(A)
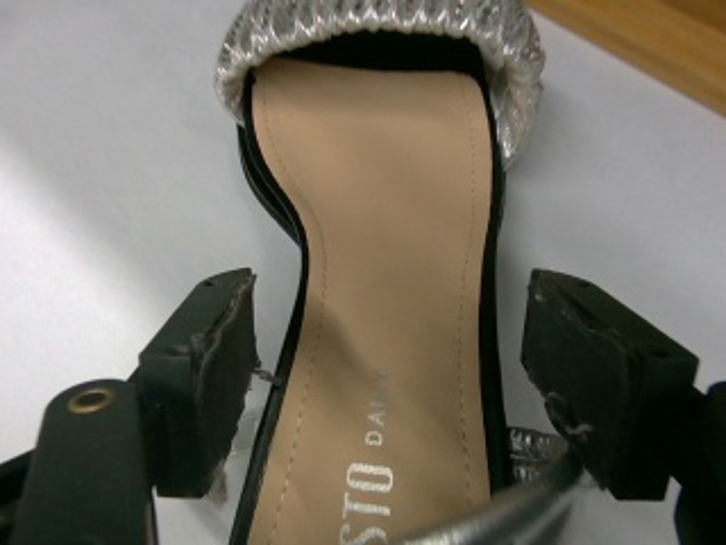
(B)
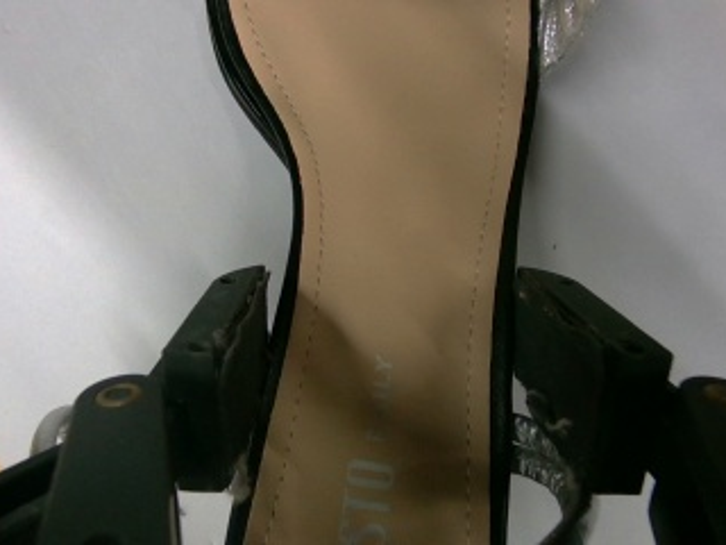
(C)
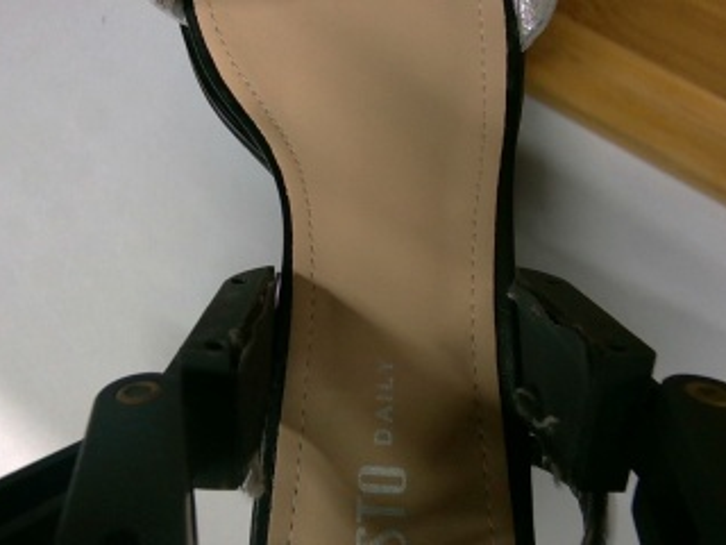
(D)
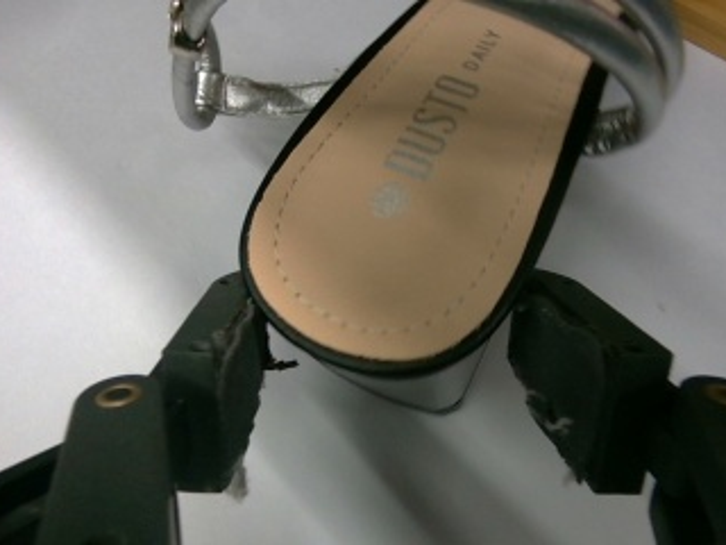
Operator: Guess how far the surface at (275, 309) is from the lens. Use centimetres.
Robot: It's about 8 cm away.
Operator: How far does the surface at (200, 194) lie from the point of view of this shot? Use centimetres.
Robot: I'd estimate 15 cm.
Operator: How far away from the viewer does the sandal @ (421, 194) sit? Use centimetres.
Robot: 8 cm or so.
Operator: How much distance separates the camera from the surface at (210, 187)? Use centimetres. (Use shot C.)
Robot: The surface at (210, 187) sits about 16 cm away.
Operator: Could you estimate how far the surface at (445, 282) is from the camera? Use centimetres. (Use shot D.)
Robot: I'd estimate 8 cm.
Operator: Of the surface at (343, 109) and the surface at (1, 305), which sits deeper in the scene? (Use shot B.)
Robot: The surface at (1, 305) is the more distant one.
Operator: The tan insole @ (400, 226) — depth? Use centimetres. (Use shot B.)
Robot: Its depth is about 9 cm.
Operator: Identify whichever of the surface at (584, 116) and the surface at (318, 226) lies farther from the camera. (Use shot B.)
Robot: That would be the surface at (584, 116).
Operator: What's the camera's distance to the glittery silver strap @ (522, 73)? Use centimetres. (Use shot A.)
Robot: It's roughly 14 cm from the lens.
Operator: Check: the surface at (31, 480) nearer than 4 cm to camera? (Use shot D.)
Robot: no
